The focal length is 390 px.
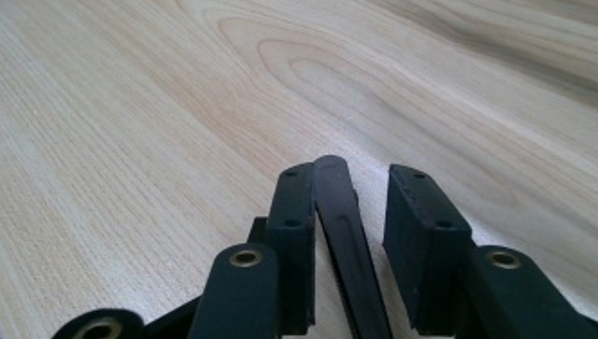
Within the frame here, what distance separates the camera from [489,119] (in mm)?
133

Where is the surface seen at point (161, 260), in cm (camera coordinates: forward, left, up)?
(12.5, 4.3, -2.9)

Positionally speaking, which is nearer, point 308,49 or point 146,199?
point 146,199

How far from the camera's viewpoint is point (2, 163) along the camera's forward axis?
0.166 meters

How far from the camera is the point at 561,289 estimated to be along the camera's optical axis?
98 millimetres

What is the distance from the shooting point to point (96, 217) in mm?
140

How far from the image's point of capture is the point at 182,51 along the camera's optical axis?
18.8 centimetres

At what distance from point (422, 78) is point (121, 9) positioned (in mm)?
168

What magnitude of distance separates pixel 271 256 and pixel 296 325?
1.7 cm

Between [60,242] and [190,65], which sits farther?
[190,65]

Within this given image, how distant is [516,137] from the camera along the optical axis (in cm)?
12.7

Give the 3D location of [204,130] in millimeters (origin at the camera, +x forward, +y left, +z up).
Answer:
(155, 36, 15)

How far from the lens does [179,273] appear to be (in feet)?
0.399

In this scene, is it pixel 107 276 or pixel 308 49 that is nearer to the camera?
pixel 107 276

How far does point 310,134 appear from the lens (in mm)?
144

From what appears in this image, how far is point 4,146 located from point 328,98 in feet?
0.452

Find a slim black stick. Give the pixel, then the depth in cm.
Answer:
(348, 258), 9.5 cm

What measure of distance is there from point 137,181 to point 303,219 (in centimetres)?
9.2
